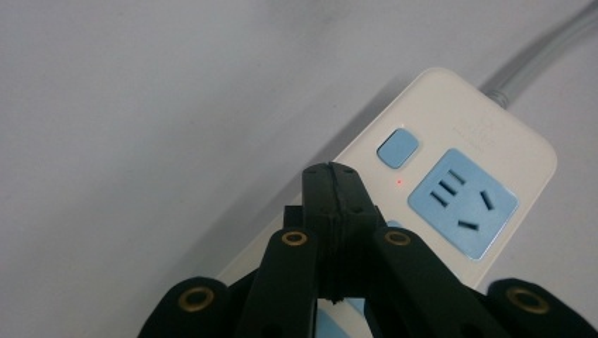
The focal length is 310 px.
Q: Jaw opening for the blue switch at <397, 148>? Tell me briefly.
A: About 0.012 m.
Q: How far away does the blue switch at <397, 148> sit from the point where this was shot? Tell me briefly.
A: The depth is 0.128 m.
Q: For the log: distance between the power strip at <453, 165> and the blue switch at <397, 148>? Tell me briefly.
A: About 0.024 m.
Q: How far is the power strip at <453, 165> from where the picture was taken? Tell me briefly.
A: 0.126 m, roughly.
